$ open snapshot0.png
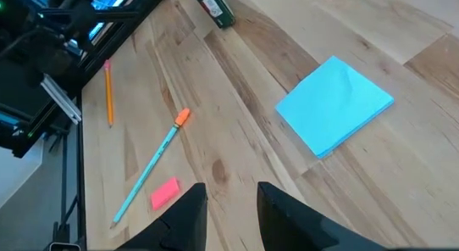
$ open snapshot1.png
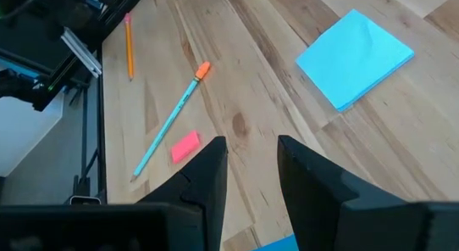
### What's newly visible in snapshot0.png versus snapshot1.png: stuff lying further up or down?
up

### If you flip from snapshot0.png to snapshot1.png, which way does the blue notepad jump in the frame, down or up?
up

